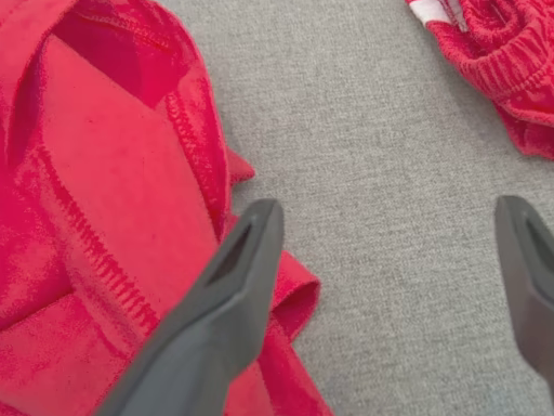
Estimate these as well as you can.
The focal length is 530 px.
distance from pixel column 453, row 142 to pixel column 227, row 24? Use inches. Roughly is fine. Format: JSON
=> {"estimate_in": 5}
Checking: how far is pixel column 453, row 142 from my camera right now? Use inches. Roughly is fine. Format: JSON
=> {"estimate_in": 8}
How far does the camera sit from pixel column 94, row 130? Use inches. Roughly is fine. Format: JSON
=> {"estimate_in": 6}
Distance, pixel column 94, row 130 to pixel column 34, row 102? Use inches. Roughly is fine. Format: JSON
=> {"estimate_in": 1}
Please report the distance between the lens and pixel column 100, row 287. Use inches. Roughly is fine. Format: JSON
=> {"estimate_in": 5}
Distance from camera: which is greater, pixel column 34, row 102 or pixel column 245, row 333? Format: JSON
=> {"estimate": "pixel column 34, row 102"}
